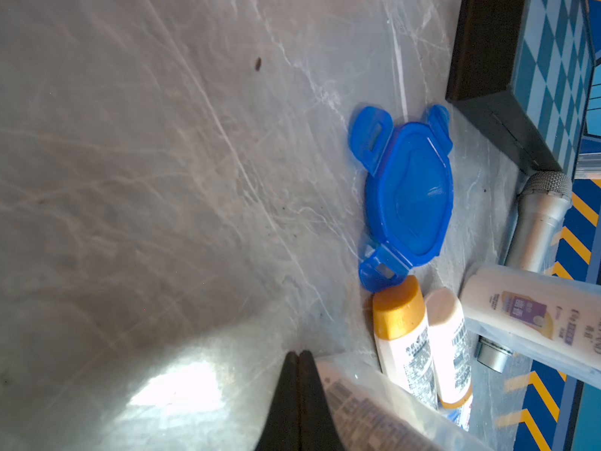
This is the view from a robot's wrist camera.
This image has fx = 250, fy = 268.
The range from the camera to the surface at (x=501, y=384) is 41 cm.
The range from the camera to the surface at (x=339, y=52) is 12 cm.
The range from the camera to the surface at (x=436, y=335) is 18 cm.
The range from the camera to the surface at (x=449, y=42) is 18 cm.
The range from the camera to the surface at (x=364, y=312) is 16 cm.
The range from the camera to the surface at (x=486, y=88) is 17 cm.
